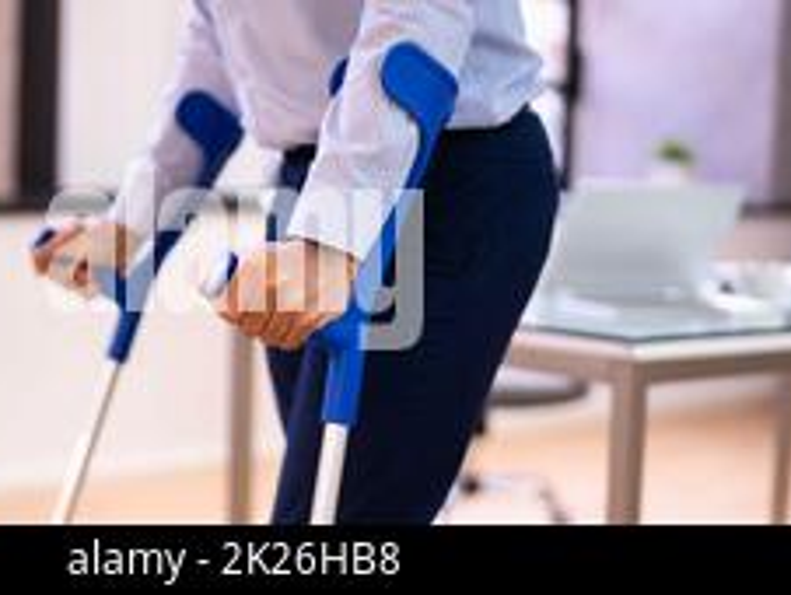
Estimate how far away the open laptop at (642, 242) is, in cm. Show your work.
Opposite edges: (557, 227), (731, 230)
Actual size ~ 23.7 cm
Apparent size = sqrt((731 - 557)**2 + (230 - 227)**2) = 174 px
Focal length ~ 3140 px
Distance = focal length * actual size / apparent size = 3140 * 23.7 / 174 = 427.7 cm
